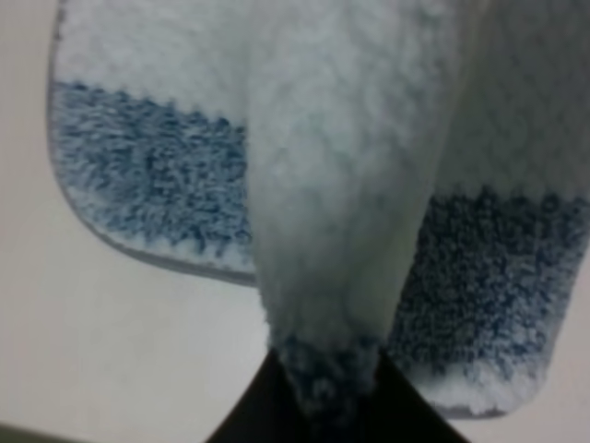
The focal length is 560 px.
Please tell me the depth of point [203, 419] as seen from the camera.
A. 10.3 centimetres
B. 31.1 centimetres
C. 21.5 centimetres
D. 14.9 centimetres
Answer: C
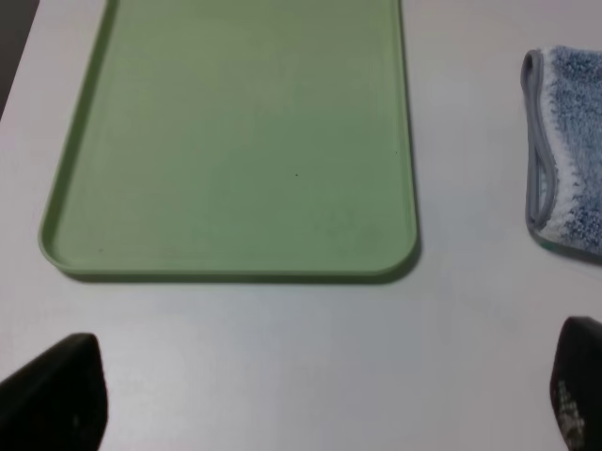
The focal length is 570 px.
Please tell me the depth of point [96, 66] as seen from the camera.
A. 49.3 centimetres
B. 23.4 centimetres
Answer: A
